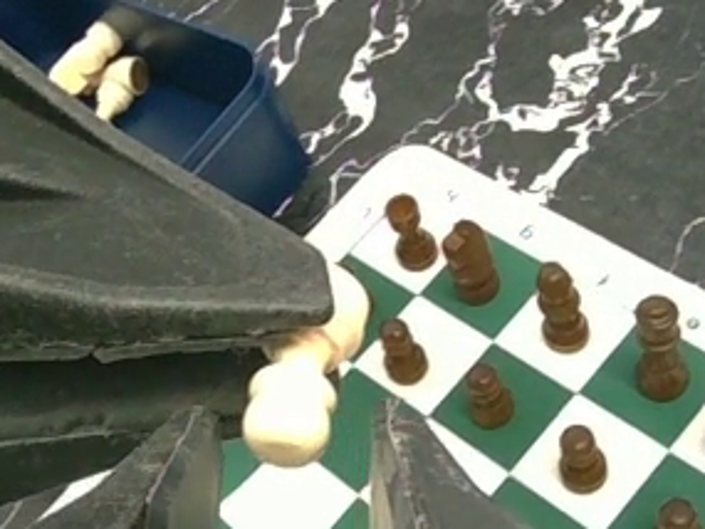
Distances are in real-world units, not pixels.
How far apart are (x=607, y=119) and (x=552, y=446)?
0.475ft

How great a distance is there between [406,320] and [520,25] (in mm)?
155

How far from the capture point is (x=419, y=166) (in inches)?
17.51

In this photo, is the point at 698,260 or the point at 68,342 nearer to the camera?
the point at 68,342

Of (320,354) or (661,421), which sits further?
(661,421)

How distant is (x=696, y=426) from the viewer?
0.349 metres

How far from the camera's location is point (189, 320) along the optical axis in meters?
0.136

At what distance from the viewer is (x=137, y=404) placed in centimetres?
14.7

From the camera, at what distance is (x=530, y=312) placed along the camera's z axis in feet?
1.281

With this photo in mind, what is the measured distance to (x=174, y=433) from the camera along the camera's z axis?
135 mm

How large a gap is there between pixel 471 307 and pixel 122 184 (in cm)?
26.2

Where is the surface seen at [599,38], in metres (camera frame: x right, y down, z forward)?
(0.105, -0.096, 0.459)

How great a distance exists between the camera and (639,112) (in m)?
0.431

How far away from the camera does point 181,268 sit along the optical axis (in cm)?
14.0

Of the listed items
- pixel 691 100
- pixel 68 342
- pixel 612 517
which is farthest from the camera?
pixel 691 100

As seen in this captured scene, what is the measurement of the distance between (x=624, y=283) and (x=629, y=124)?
0.250 ft

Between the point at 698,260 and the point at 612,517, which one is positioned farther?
the point at 698,260

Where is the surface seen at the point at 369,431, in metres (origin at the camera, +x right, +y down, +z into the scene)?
(0.006, 0.060, 0.381)

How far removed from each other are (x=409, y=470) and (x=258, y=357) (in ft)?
0.136

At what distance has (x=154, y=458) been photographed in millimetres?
124

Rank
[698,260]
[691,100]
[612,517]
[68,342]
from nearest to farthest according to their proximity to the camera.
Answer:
[68,342] → [612,517] → [698,260] → [691,100]

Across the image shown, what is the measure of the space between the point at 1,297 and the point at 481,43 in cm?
37.6

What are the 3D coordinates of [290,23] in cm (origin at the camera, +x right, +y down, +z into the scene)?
(-3.0, -11.5, 51.8)
